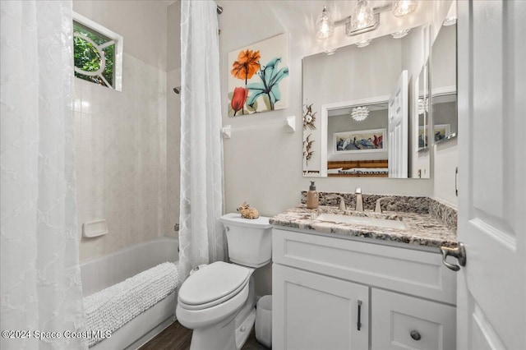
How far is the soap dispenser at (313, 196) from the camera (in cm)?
149.8
